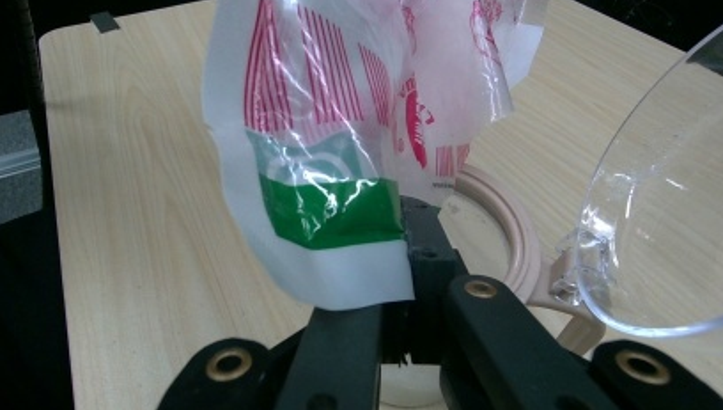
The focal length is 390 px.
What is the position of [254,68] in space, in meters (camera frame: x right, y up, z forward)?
(-0.020, 0.025, 0.071)

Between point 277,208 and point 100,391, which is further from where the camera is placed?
point 100,391

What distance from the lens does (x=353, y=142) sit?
0.07m

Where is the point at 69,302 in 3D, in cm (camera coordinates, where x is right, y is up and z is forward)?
(-16.5, -5.5, 21.7)

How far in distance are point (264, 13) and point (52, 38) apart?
18.75 inches

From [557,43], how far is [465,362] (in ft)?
1.48

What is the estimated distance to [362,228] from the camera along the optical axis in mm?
75

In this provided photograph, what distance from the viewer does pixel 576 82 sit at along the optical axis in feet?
1.22

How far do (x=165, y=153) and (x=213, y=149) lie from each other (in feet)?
0.12

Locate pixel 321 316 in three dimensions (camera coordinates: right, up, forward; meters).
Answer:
(-0.007, -0.020, 0.070)

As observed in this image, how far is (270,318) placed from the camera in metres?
0.21

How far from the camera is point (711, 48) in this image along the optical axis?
97 mm

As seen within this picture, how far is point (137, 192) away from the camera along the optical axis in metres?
0.27

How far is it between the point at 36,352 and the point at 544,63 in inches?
19.33

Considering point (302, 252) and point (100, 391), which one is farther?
point (100, 391)

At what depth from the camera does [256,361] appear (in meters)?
0.06

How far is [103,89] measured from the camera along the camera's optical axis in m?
0.35

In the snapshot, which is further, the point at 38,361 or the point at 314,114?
the point at 38,361

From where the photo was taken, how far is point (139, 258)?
23.6cm

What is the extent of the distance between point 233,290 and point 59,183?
163 mm

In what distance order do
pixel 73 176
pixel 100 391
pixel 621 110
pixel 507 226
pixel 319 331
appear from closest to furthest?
pixel 319 331, pixel 507 226, pixel 100 391, pixel 73 176, pixel 621 110

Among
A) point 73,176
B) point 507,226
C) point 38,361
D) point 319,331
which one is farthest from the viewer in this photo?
point 73,176
